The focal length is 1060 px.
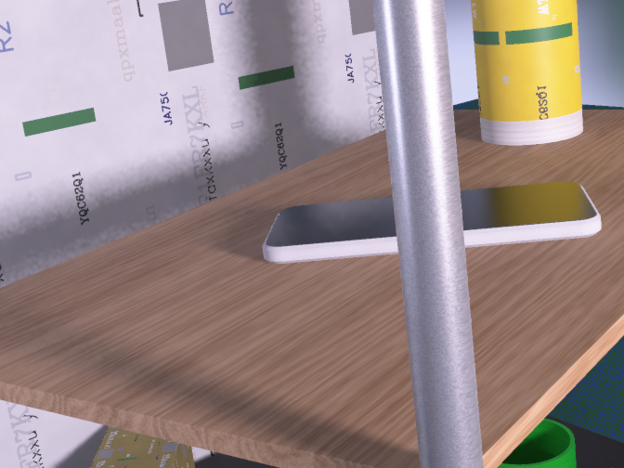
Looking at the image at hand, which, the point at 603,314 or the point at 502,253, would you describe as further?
the point at 502,253

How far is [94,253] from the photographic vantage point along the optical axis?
1.759ft

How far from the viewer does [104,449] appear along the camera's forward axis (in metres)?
0.90

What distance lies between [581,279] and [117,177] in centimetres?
58.7

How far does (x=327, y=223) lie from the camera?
19.98 inches

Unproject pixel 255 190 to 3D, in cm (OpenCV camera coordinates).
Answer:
(-3.3, -2.5, 62.7)

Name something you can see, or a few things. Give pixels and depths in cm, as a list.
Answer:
- phone (480, 220): 48.1 cm

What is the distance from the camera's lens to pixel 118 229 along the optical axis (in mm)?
936

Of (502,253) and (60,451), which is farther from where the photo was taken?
(60,451)

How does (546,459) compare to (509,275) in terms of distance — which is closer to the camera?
(509,275)

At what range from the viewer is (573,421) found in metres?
2.44

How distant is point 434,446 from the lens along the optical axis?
26.7 centimetres

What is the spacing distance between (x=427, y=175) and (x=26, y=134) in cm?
68.2

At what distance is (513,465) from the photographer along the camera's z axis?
2.425ft

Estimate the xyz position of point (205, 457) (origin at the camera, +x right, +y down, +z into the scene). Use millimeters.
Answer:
(-103, 216, 1029)

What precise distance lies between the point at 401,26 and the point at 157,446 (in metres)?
0.71

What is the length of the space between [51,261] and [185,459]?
204 millimetres

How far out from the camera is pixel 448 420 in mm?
263
